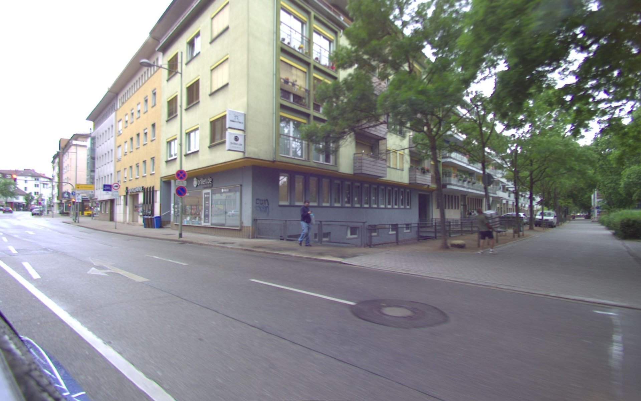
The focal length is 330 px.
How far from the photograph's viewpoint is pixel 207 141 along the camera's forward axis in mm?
18529

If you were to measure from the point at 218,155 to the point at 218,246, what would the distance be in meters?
5.66

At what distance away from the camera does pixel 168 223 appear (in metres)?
27.5

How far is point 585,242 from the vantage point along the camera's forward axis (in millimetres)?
18624

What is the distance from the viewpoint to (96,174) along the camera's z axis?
47881 mm

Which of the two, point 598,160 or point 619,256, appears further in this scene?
point 598,160

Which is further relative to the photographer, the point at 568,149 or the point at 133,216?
the point at 133,216

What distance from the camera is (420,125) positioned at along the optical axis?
33.3ft

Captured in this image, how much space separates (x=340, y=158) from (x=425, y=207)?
62.5 feet

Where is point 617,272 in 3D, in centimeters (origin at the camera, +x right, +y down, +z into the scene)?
(784, 186, 866)

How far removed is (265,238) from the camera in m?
16.2

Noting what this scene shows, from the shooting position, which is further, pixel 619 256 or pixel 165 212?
pixel 165 212

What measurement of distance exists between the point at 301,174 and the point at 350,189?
221 inches

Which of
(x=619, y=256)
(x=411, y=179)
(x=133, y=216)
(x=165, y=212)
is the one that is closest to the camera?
(x=619, y=256)

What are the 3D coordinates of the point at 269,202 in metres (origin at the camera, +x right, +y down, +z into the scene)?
(-2.45, 0.16, 17.78)

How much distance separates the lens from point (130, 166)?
34806mm

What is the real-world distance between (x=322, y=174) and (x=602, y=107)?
14.7m

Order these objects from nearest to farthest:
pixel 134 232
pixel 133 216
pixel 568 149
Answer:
pixel 568 149 < pixel 134 232 < pixel 133 216

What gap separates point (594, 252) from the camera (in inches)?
543

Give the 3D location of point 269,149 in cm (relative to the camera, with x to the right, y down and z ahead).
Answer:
(-226, -238, 1649)

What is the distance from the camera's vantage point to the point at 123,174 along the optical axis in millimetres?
37095

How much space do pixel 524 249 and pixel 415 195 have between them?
61.8 ft

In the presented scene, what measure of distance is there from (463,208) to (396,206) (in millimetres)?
21023
